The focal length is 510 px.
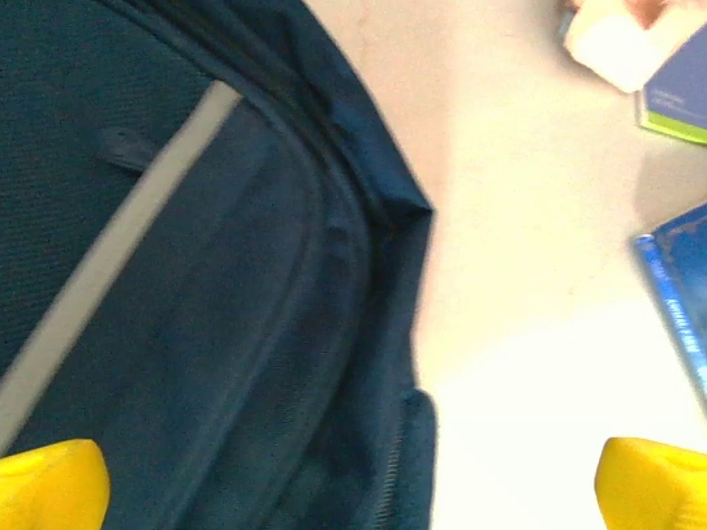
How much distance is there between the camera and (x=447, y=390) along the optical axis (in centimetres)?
26.1

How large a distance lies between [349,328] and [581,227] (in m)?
0.18

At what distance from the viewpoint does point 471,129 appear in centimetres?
29.6

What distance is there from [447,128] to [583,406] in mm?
174

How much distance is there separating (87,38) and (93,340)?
10.8 cm

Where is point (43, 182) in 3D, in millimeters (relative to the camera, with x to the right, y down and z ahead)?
(-102, -27, 166)

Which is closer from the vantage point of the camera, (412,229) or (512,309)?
(412,229)

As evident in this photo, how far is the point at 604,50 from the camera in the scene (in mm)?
308

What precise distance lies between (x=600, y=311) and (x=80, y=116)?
283mm

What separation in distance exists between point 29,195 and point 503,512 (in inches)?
9.96

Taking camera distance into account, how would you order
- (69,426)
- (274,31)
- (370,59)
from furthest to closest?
1. (370,59)
2. (274,31)
3. (69,426)

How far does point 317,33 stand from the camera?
21.3cm

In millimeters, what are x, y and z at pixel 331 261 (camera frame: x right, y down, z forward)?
(-9, -1, 201)

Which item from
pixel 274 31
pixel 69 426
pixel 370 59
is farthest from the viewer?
pixel 370 59

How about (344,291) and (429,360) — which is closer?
(344,291)

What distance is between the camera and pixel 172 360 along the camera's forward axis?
0.17 m

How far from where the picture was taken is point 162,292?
6.87 inches

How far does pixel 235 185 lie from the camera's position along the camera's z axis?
0.622 ft

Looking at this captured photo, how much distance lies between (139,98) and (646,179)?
0.31 m

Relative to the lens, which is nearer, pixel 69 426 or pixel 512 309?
pixel 69 426

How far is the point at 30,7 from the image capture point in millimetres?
177

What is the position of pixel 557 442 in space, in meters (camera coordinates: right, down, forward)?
(0.111, 0.096, 0.276)

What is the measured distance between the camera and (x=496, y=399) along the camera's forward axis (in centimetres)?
26.9
